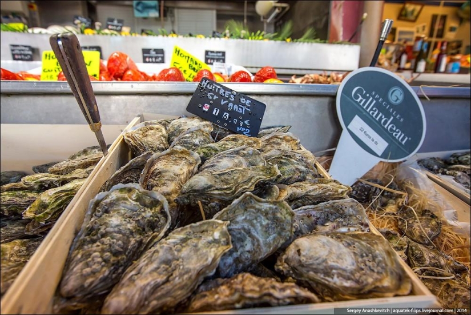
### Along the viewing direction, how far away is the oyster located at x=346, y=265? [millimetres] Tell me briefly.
The oyster located at x=346, y=265 sits 278 mm from the camera.

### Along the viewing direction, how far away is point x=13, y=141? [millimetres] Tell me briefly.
Point x=13, y=141 sits 508 mm from the camera.

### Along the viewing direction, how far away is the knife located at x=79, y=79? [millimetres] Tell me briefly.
The knife located at x=79, y=79 sits 330 mm from the camera.

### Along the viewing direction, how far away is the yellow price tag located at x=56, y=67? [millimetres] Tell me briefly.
The yellow price tag located at x=56, y=67 sits 696 mm from the camera.

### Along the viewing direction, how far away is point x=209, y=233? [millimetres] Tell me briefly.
Point x=209, y=233 sits 286 mm from the camera.

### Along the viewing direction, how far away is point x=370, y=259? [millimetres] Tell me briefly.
Point x=370, y=259 sits 283 mm from the camera.

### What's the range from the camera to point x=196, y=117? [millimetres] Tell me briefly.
The distance from the camera to point x=196, y=117 is 485 mm.

